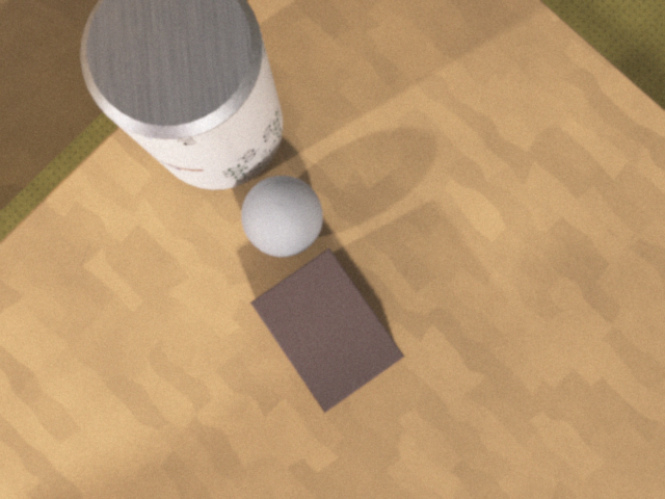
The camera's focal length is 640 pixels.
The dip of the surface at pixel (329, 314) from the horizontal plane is 0 degrees.
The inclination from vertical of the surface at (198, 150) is 0 degrees.
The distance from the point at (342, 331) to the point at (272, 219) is 66 mm.
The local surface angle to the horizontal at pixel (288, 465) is 0 degrees.
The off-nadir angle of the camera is 6 degrees.
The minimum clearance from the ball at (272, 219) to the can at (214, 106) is 8 mm.
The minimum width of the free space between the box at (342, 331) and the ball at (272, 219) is 7 mm.
